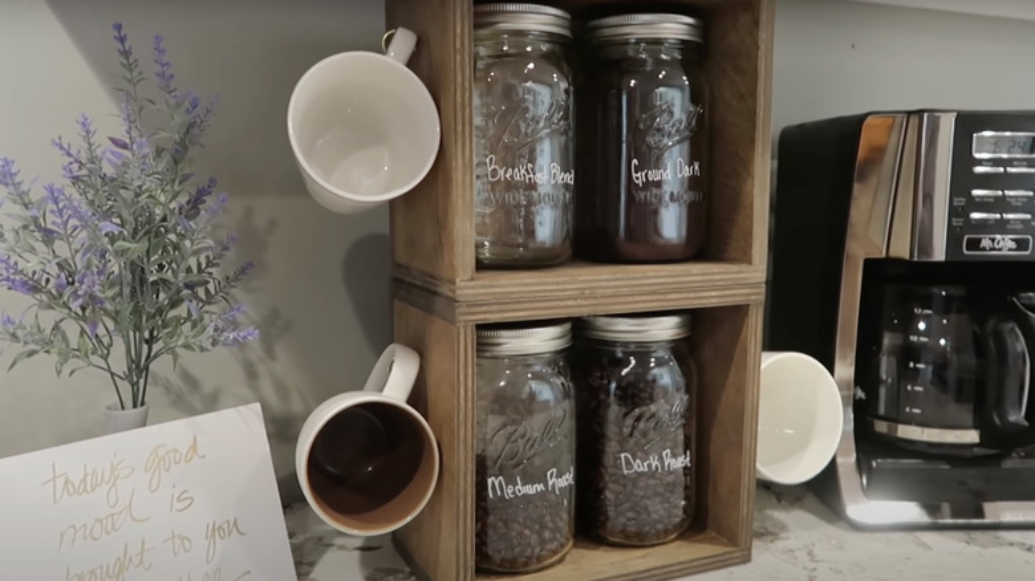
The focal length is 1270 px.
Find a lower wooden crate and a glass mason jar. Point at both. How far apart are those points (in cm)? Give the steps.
Lower wooden crate: at (588, 559), depth ≈ 88.2 cm
Glass mason jar: at (523, 447), depth ≈ 84.7 cm
Offset in the image plane ≈ 9.4 cm
Depth offset = 88.2 - 84.7 = 3.5 cm
Straight-line distance = sqrt(offset in the image plane^2 + depth offset^2) = sqrt(9.4^2 + 3.5^2) = 10.0 cm
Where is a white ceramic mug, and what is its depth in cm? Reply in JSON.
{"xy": [369, 452], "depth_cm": 90.1}
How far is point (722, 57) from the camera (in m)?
0.899
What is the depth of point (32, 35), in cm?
87.2
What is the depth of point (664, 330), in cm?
88.2
